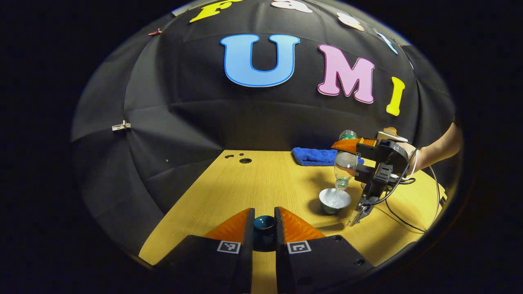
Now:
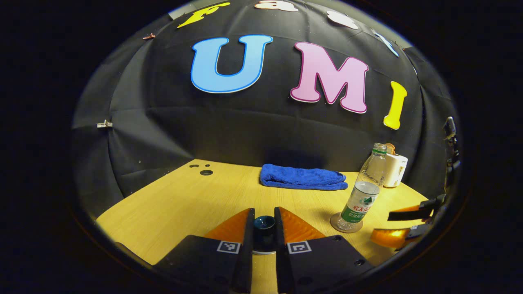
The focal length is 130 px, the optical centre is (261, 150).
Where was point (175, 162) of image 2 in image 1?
[204, 156]
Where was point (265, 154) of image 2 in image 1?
[293, 139]
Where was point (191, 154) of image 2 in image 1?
[221, 146]
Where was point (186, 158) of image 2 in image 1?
[217, 150]
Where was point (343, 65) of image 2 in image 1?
[355, 65]
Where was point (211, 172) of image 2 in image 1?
[250, 159]
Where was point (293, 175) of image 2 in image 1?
[321, 155]
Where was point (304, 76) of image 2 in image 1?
[327, 74]
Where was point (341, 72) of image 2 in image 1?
[354, 70]
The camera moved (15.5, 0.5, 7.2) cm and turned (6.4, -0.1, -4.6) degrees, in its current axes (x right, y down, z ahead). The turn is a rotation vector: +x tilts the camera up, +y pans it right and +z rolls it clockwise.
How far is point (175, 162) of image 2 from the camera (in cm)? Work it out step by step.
Match in image 1: (204, 156)
Lens distortion: too large to triangulate
Depth ≈ 56.1 cm
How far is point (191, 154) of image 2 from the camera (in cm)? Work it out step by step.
Match in image 1: (221, 146)
Lens distortion: too large to triangulate
Depth ≈ 57.5 cm
